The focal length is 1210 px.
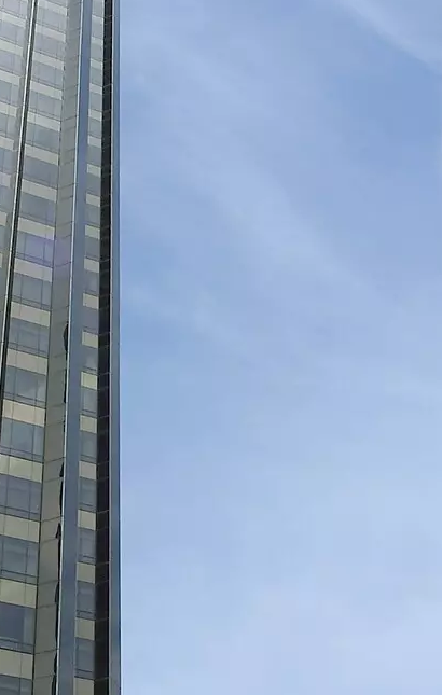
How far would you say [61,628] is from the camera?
2274 inches

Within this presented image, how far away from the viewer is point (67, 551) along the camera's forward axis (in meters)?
60.8

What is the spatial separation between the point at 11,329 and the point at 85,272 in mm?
11208

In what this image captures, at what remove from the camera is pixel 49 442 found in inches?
2577

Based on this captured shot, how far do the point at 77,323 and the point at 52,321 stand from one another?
158 centimetres

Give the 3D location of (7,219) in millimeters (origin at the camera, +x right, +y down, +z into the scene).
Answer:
(-12997, -7697, 74339)

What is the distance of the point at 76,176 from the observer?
79.7 m

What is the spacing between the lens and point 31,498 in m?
62.7

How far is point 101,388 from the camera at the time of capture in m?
74.2

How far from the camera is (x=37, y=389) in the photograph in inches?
2664

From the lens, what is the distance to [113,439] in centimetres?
7164

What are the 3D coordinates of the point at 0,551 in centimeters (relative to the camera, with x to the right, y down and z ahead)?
(-1104, 1018, 5968)

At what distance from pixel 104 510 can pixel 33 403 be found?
7.22 m

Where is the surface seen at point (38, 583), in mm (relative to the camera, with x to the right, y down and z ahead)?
(-9126, 11768, 59422)

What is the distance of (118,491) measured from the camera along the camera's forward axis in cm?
6951

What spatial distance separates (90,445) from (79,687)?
15.6 meters
